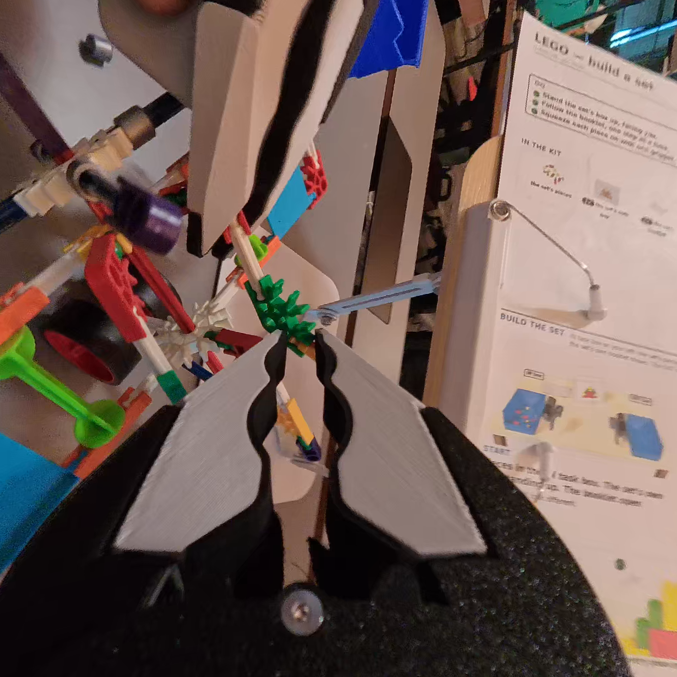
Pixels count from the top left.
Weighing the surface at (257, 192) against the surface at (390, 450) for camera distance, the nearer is the surface at (390, 450).
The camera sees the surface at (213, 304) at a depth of 16 cm.
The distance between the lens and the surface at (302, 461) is 31 cm.
